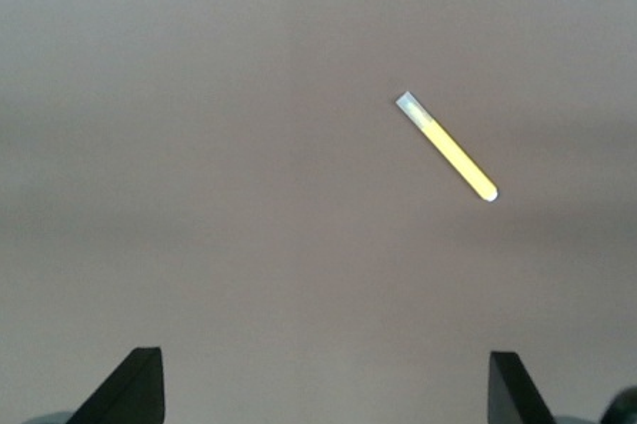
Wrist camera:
Which side would I find the yellow pen at (450, 152) on relative to my fingers, left or right?
Right.
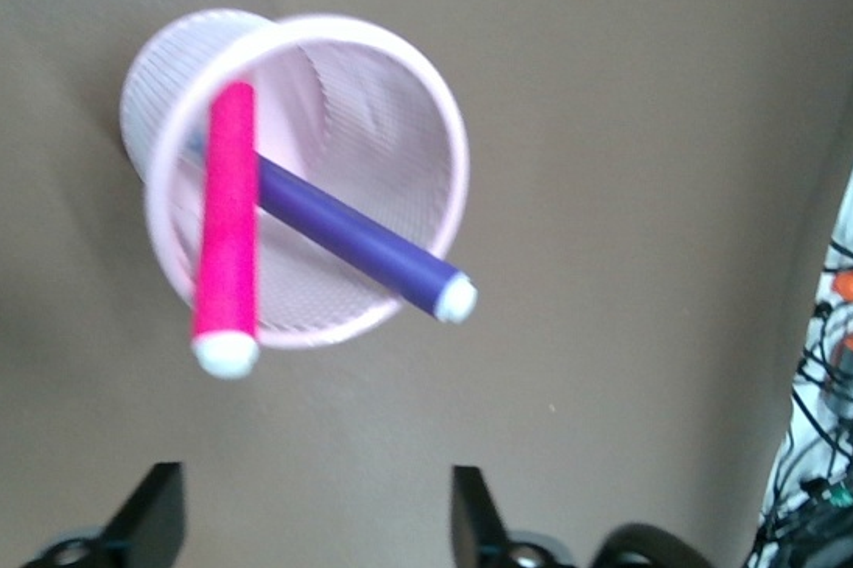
Which side would I find the holder at (358, 97) on relative to my fingers, left or right?
Right.
